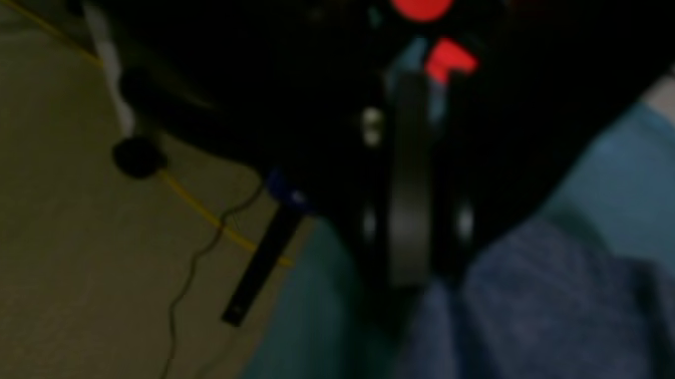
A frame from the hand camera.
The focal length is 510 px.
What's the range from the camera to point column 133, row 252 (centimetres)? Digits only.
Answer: 98.5
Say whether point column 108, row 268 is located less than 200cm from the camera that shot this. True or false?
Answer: true
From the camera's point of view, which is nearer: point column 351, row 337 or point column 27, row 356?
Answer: point column 351, row 337
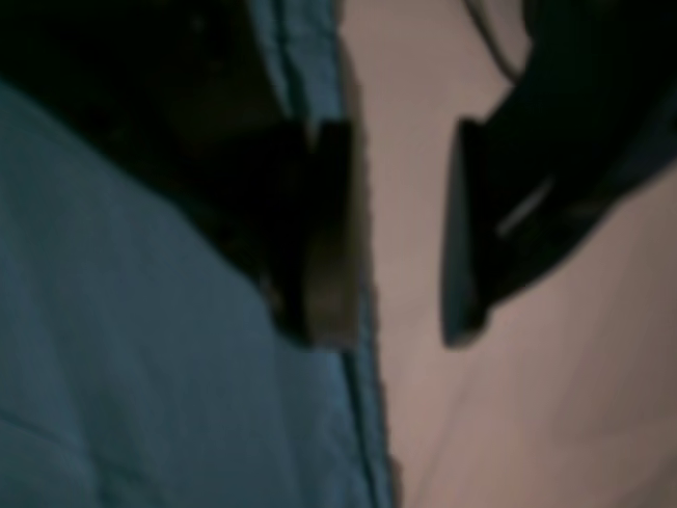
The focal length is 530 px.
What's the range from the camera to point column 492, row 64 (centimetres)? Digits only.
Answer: 31.7
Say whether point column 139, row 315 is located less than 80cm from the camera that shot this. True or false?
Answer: true
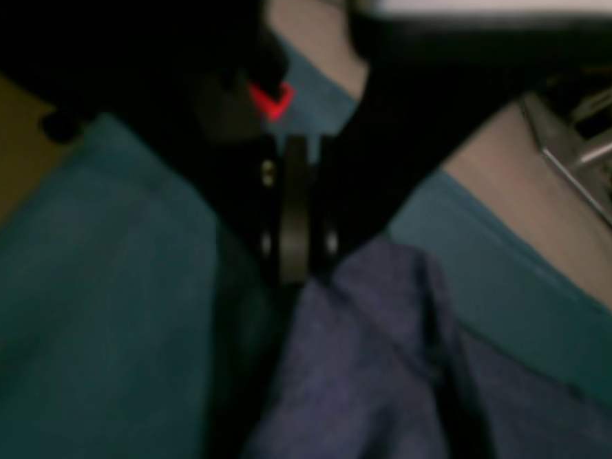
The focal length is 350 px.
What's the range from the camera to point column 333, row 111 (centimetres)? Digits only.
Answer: 24.7
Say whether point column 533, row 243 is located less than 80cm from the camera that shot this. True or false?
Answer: true
